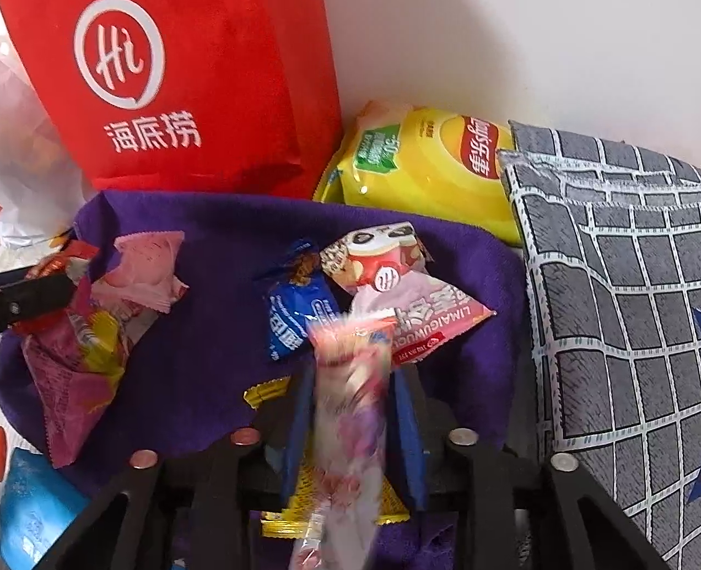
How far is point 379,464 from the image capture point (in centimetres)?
9.2

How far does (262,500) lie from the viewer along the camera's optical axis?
63 mm

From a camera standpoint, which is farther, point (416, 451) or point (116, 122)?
point (116, 122)

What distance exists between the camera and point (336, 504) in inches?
3.34

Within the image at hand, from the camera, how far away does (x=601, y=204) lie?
18.0 centimetres

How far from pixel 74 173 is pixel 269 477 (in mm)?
351

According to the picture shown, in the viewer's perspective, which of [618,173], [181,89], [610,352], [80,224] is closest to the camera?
[610,352]

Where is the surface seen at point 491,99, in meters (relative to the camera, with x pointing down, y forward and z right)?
(-0.155, 0.236, 0.117)

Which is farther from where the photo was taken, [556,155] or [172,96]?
[556,155]

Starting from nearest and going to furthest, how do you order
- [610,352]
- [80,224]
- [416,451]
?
[416,451]
[610,352]
[80,224]

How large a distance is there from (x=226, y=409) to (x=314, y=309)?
75 mm

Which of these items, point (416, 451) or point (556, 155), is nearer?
point (416, 451)

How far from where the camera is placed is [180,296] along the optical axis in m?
0.20

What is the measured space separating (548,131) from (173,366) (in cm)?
30.2

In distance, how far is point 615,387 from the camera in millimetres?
123

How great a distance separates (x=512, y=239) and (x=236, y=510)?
0.21 m

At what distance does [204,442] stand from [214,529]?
132 mm

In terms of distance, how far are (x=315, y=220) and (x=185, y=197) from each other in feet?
0.34

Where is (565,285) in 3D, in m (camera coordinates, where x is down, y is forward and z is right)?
(0.000, 0.136, 0.100)

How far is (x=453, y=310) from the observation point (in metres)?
0.15

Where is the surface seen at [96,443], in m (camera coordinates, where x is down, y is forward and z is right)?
(0.101, 0.154, -0.162)

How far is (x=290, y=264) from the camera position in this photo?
0.20m

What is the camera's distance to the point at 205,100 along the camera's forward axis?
0.16 m
